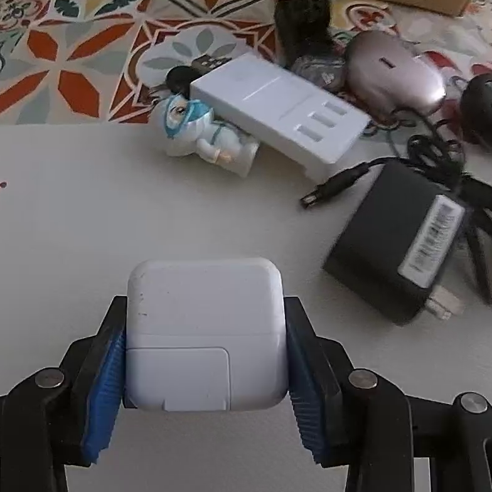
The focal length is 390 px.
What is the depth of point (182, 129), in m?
0.16
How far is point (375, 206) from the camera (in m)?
0.13
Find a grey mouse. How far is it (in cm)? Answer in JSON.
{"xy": [389, 75], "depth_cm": 17.1}
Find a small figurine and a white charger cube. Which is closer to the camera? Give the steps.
Small figurine: at (186, 126), depth: about 15.9 cm
White charger cube: at (204, 324), depth: about 9.7 cm
Compare the depths: 9.7 < 15.9
Answer: white charger cube
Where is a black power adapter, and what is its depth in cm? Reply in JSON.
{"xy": [392, 251], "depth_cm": 12.3}
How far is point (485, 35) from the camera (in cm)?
23.6
